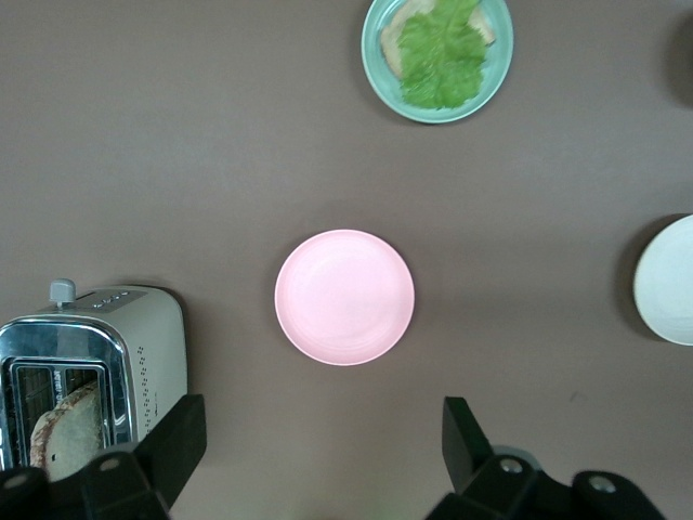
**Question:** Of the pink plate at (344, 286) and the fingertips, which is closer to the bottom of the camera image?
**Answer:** the fingertips

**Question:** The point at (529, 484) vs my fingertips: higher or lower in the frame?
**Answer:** lower

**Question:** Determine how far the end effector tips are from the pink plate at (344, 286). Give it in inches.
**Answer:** 18 inches

